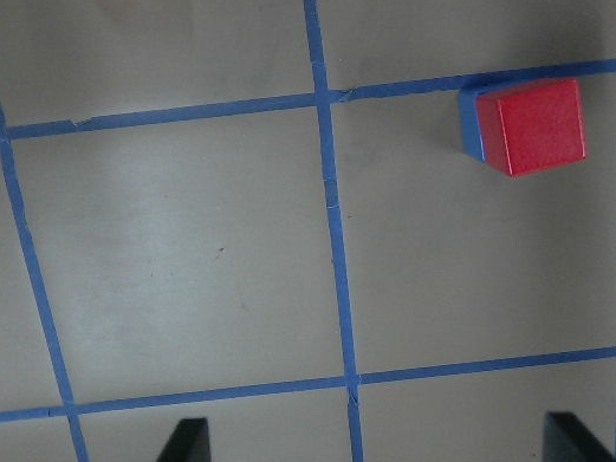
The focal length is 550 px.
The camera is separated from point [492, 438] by 489 mm.
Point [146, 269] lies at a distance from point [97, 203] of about 64 mm.
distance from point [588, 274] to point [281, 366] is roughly 268 mm
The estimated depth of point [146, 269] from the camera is 453 mm.
